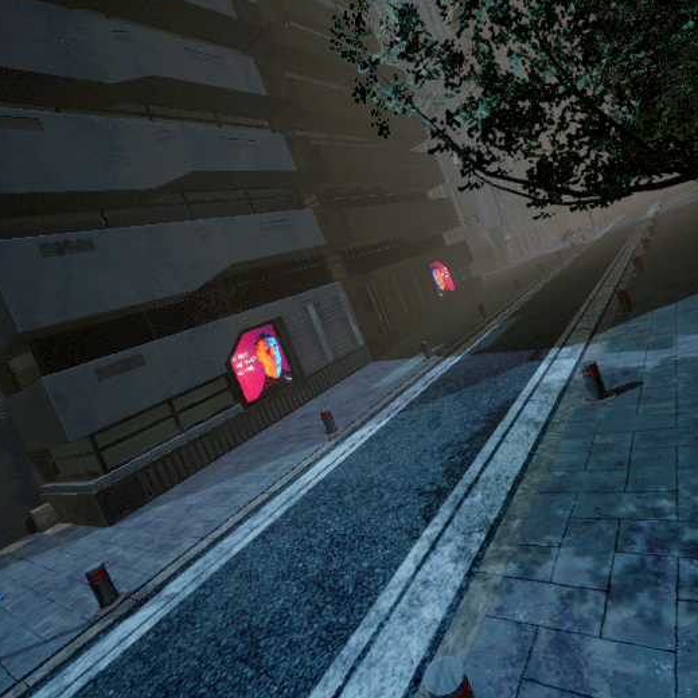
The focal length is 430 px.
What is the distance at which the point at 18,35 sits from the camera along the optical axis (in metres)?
10.2

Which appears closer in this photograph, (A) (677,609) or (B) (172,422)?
(A) (677,609)

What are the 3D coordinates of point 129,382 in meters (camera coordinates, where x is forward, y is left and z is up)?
(10.43, 5.24, -0.79)

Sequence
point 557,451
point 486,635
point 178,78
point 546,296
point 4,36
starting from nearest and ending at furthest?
point 486,635
point 557,451
point 4,36
point 178,78
point 546,296

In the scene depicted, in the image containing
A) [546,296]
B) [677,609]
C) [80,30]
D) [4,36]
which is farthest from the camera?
[546,296]

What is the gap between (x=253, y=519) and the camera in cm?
704

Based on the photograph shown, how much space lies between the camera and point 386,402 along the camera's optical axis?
1070 centimetres

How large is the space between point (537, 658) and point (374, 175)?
2155 cm

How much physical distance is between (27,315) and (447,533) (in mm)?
9452

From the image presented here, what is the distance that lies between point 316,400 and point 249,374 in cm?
245

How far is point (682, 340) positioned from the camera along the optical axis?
7054 millimetres

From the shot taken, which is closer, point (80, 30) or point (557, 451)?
point (557, 451)

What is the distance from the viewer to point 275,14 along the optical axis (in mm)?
21051

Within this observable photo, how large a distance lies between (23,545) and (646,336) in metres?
14.7

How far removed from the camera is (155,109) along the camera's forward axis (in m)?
14.0

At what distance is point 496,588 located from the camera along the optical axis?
3.65m

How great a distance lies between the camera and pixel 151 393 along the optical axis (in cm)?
1075

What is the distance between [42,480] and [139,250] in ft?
22.6

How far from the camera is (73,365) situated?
35.6 feet

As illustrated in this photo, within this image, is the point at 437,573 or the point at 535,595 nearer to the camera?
the point at 535,595

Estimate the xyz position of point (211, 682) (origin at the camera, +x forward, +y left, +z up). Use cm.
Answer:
(396, 122, -296)

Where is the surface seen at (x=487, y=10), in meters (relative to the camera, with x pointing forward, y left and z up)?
(2.15, -0.72, 1.76)

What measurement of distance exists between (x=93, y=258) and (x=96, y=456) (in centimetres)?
464
